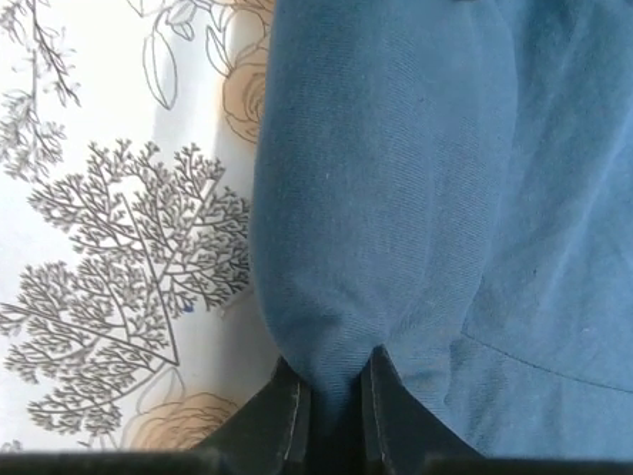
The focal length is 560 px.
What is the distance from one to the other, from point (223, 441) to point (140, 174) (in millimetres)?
96

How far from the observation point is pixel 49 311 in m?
0.152

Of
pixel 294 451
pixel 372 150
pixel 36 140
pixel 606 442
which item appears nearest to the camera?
pixel 294 451

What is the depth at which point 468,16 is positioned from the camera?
0.147m

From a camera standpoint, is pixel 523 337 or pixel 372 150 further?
pixel 523 337

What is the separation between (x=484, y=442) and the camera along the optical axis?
168 mm

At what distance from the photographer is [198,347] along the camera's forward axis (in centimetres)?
16.0

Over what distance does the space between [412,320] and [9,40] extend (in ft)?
0.417

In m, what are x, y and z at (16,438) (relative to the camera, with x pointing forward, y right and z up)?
(0.149, -0.080, -0.054)

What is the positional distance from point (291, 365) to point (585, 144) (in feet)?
0.378

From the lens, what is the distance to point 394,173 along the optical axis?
0.423 ft

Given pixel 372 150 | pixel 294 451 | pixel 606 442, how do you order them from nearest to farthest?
pixel 294 451 < pixel 372 150 < pixel 606 442

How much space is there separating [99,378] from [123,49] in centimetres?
9.0

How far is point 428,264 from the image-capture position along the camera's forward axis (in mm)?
143

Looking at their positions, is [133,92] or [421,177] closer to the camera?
[421,177]

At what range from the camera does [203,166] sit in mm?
161

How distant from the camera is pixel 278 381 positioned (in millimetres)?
111

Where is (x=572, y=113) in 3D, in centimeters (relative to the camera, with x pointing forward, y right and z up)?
(16.9, 7.8, 3.8)

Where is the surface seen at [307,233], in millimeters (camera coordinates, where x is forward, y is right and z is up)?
(122, -2, 1)

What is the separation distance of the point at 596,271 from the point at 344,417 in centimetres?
10.9

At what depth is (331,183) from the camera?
12.3cm

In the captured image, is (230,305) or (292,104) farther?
(230,305)

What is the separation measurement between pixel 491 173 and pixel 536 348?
0.058m
